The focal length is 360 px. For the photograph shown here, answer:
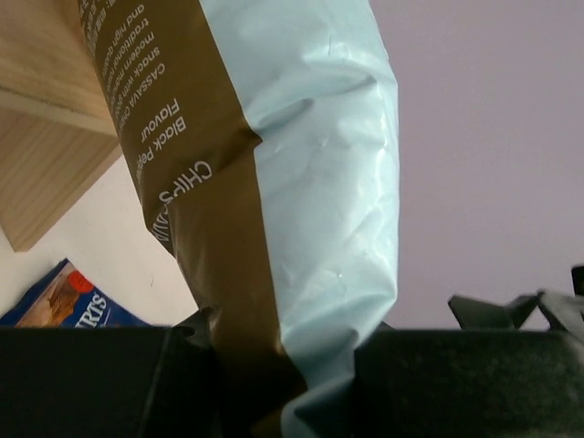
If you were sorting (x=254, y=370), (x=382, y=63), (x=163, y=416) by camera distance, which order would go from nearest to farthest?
(x=163, y=416) → (x=254, y=370) → (x=382, y=63)

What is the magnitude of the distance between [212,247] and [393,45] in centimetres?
69.9

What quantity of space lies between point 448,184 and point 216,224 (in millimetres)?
639

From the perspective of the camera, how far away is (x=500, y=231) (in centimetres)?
61.5

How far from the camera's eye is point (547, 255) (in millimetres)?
595

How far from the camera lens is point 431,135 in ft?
2.103

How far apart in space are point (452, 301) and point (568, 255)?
0.398 metres

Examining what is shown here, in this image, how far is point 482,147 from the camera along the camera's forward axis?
2.021 ft

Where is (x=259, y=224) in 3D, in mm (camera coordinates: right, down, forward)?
(-6, 0, 68)

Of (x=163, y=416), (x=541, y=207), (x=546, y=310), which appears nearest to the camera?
(x=163, y=416)

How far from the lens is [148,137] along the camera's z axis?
89 millimetres

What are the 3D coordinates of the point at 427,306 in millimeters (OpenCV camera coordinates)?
(250, 156, 660)

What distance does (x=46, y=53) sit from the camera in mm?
303

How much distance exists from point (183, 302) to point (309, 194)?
1.852 feet

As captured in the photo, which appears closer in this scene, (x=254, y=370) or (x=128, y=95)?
(x=254, y=370)

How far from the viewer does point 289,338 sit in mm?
62

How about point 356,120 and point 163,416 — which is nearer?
point 163,416

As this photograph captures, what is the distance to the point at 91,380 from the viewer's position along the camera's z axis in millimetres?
31

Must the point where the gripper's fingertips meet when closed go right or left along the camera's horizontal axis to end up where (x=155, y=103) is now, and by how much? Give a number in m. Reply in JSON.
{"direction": "left", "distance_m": 0.032}

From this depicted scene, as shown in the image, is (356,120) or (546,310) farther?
(546,310)

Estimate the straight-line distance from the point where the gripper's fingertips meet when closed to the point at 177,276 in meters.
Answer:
0.508

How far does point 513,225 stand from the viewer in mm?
608

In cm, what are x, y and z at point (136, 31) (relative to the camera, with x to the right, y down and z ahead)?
(-4.0, -4.9, 9.0)

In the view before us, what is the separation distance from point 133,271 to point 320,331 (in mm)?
535

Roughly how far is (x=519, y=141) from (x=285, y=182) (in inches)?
26.26

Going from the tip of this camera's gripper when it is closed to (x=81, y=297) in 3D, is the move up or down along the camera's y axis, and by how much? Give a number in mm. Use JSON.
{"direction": "down", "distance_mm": 66}

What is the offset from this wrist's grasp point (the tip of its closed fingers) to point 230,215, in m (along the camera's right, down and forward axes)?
(-0.011, -0.021, -0.078)
